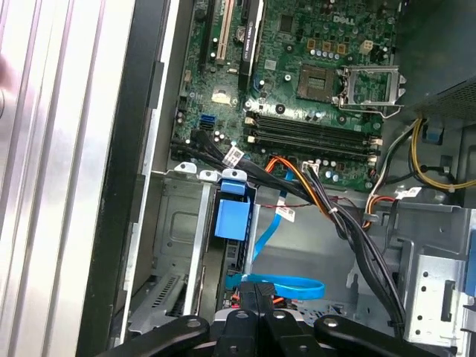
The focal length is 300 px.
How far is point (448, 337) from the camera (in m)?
0.202
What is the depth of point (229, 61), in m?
0.349
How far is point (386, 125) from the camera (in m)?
0.364
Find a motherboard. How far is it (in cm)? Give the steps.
Pixel: (286, 78)
Endpoints: (185, 63), (395, 101)
Apparent size = sqrt((395 - 185)^2 + (101 - 63)^2) = 213 px
Physical size ≈ 24.5 cm
Distance = focal length * physical size / apparent size = 300 * 24.5 / 213 = 34.5 cm
